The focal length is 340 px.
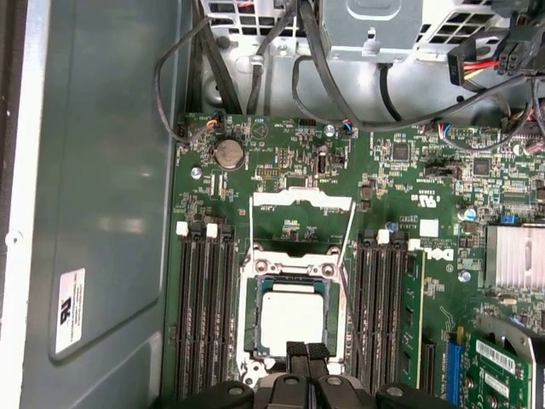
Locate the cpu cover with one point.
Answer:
(301,198)

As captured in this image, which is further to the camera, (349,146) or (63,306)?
(349,146)

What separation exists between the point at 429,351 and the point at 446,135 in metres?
0.145

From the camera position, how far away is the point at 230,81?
0.833ft

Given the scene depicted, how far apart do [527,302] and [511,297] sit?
12 mm

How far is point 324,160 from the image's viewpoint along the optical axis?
23.0 cm

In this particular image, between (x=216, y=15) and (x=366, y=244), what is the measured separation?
7.35 inches

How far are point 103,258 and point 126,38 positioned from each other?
0.360 feet

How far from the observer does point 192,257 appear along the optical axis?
238mm

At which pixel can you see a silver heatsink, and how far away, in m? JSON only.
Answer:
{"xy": [516, 256], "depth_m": 0.226}

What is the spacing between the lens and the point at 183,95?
256mm

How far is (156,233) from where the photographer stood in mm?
224

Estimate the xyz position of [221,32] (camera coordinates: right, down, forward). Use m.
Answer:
(-0.038, -0.132, 0.250)

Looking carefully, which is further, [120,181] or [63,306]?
[120,181]

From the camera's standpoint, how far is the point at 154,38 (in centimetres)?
20.2

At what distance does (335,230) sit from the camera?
0.240 meters

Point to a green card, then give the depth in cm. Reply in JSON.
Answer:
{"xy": [502, 366], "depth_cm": 18.2}

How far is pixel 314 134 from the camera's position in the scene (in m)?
0.243

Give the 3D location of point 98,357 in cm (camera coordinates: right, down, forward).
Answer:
(-8.2, 7.0, 15.6)

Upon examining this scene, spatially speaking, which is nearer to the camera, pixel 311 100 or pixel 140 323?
pixel 140 323
